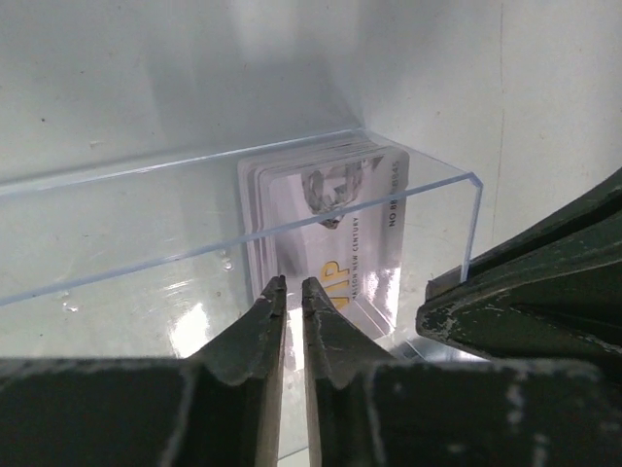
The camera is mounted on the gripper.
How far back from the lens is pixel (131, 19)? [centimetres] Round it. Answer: Roughly 12 centimetres from the viewpoint.
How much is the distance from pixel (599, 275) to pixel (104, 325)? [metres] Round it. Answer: That's roughly 0.17 metres.
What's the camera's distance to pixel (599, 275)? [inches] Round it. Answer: I'd estimate 4 inches.
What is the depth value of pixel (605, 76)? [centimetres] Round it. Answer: 22 centimetres from the camera.
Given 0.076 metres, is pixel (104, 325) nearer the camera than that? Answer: No
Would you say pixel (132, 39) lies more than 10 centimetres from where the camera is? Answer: Yes
